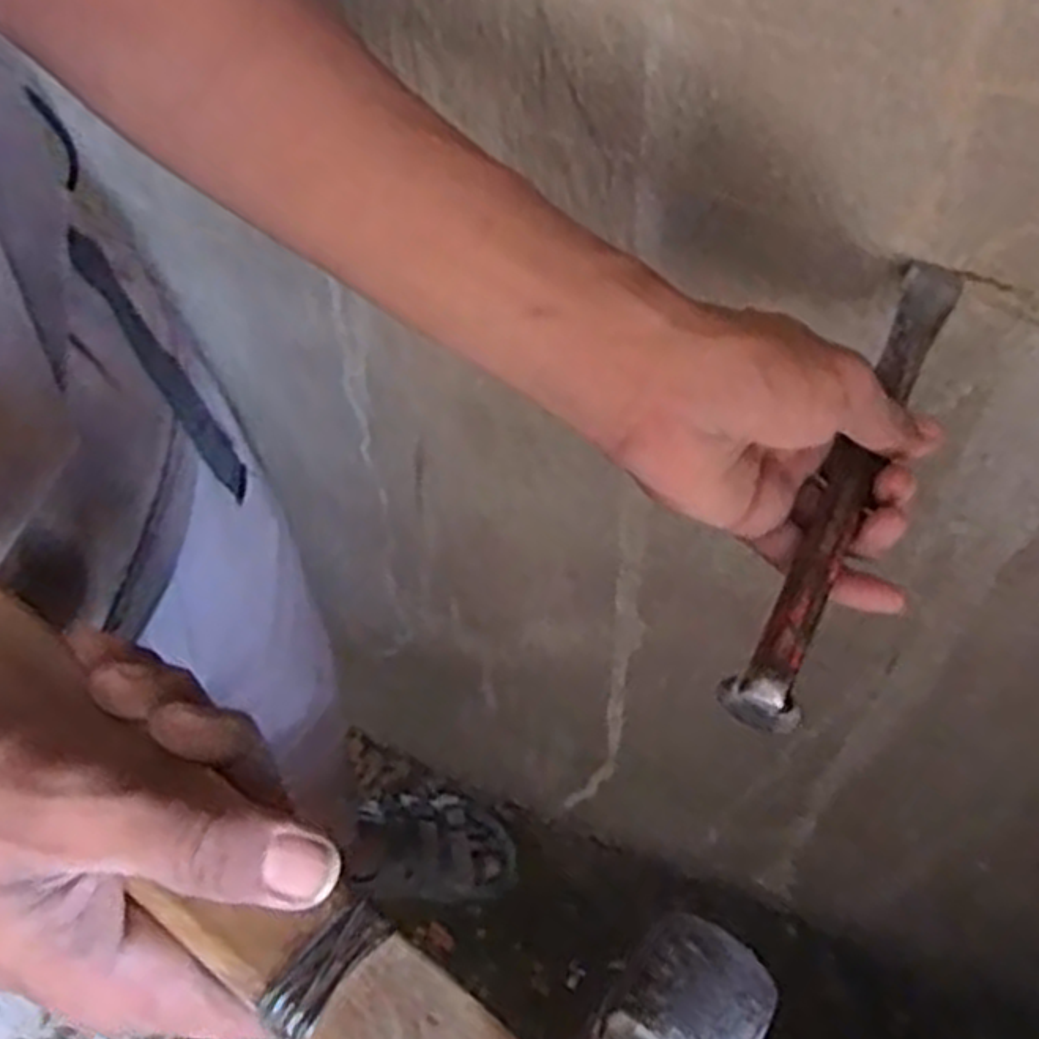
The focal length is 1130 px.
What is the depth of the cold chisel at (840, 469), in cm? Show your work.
Edges: (952, 271), (748, 725)
Real span ≈ 17.8 cm
Apparent span = √((952 - 748)² + (725 - 271)²) = 498 px
Depth = focal length · real span / apparent span = 1130 · 17.8 / 498 = 40.4 cm
